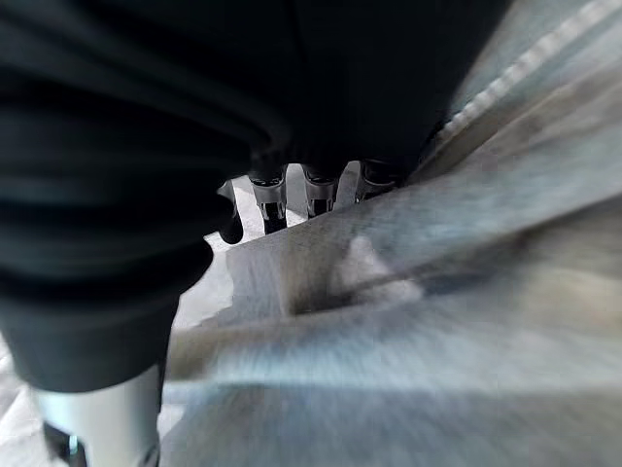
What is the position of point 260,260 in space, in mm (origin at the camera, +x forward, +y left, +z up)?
(125, 15, -5)

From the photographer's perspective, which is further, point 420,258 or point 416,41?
point 420,258

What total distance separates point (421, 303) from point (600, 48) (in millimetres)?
62

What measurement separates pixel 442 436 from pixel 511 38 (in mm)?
79

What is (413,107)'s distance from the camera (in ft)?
0.223

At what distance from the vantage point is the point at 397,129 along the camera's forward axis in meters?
0.074

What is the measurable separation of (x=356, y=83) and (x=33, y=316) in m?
0.070

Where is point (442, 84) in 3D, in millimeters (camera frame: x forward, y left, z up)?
(63, -30, 33)

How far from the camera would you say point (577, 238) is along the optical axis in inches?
2.29

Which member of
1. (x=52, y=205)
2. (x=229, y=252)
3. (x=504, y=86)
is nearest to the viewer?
(x=52, y=205)

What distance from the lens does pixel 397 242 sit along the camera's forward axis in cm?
8.3

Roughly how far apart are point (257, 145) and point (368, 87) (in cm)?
2.6

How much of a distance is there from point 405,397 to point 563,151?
0.061 metres

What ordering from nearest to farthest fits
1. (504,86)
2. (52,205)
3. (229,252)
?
(52,205), (504,86), (229,252)

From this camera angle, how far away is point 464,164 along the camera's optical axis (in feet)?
0.256

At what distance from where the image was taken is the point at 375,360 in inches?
3.02

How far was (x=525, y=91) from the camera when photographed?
68 mm

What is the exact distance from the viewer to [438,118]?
0.074 m

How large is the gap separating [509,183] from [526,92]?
20mm

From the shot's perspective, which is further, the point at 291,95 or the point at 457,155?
the point at 457,155

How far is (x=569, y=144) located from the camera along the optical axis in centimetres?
6.1

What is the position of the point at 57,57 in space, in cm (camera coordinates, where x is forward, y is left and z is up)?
(3.9, 3.1, 2.5)

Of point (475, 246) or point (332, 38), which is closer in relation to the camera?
point (332, 38)
